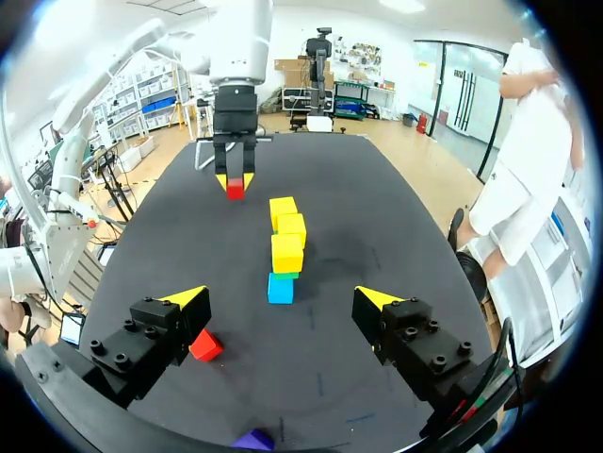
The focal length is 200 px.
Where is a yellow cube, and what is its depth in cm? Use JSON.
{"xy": [287, 252], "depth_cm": 19.3}
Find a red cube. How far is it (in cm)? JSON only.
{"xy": [205, 348], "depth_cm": 16.7}
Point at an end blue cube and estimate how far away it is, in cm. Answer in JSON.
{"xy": [279, 288], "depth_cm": 22.9}
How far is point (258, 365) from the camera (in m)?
0.18
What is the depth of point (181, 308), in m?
0.07
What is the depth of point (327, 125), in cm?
231.9
